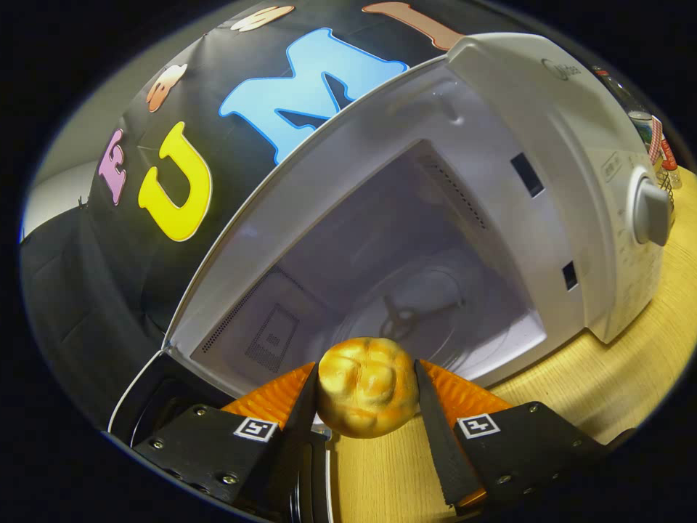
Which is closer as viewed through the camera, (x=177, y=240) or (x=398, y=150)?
(x=398, y=150)

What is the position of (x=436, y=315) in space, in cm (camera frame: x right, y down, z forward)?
(8.9, 6.3, 22.5)

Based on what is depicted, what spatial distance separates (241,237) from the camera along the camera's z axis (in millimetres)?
115

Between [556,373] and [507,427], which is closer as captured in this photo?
[507,427]

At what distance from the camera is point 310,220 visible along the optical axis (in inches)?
4.22

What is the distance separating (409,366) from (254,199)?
13.1cm

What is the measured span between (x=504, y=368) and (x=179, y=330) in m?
0.263

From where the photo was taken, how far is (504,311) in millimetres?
161

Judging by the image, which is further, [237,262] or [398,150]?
[237,262]

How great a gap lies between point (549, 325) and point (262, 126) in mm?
557

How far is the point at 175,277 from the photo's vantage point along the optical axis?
55.4cm

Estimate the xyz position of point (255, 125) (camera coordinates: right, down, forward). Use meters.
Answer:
(-0.199, -0.325, 0.391)

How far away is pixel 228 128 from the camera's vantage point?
0.398 metres

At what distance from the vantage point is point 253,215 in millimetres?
108

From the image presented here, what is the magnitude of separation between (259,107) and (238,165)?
15.6cm

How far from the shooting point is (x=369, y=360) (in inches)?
4.60

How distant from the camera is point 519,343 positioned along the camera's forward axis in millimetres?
127
